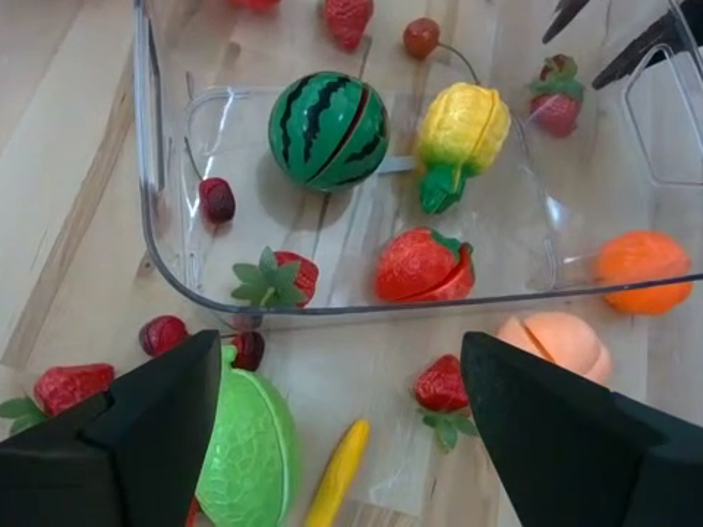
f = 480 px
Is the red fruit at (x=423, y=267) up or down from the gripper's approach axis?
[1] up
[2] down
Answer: 2
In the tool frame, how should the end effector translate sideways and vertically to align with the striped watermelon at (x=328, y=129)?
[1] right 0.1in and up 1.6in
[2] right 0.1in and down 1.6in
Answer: 1
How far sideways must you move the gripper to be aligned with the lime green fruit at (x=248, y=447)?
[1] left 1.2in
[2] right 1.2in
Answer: 1
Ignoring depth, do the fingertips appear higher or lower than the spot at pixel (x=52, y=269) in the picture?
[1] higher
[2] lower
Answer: 2
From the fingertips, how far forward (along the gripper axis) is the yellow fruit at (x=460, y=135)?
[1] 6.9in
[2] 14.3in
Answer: 1
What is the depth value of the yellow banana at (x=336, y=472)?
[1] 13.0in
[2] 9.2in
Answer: 2
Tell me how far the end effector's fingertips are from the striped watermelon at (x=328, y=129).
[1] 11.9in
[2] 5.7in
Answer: 2
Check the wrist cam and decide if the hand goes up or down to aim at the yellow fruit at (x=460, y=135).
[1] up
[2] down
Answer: 1
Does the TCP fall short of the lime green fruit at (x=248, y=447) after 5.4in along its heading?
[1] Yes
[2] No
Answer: 2
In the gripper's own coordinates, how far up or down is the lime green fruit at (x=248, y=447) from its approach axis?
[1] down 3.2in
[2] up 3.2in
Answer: 1
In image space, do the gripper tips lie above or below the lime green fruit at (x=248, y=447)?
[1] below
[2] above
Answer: 2
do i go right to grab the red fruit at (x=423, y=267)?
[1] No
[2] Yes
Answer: 2
